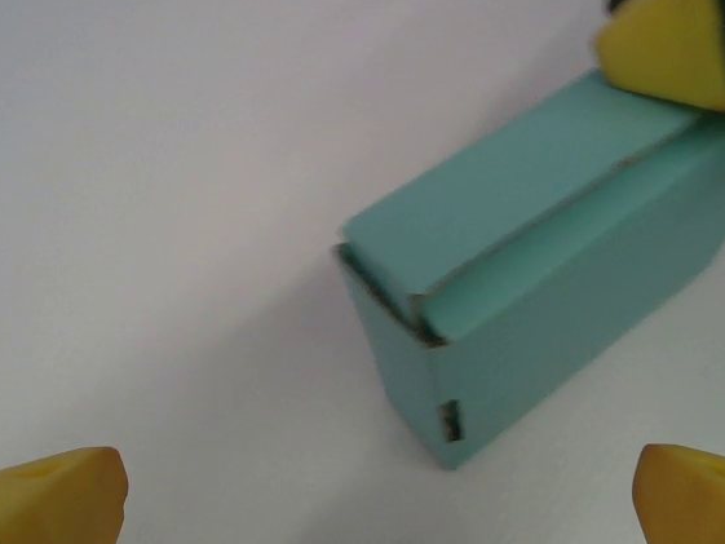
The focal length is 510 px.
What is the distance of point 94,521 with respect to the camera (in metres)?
0.084

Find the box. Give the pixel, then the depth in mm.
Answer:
(557, 261), 122 mm

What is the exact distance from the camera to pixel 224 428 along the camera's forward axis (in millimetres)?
214

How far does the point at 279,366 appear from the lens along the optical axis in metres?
0.227

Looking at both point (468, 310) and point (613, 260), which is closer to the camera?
point (468, 310)

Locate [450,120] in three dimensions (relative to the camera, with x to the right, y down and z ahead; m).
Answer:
(0.051, -0.087, 0.296)

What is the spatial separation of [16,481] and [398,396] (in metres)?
0.128

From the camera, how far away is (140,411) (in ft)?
0.722

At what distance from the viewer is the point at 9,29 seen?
0.370m

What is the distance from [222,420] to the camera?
0.708 ft

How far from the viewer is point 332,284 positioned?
0.246 metres

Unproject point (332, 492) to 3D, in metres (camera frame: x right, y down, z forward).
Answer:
(-0.012, 0.088, 0.198)

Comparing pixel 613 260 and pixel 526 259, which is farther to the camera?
pixel 613 260

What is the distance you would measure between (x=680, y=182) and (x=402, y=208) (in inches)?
2.95

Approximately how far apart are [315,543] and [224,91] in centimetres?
26.4

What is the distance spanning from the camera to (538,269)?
0.122m

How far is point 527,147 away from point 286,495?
156mm

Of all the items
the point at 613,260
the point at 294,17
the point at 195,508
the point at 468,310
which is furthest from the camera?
the point at 294,17
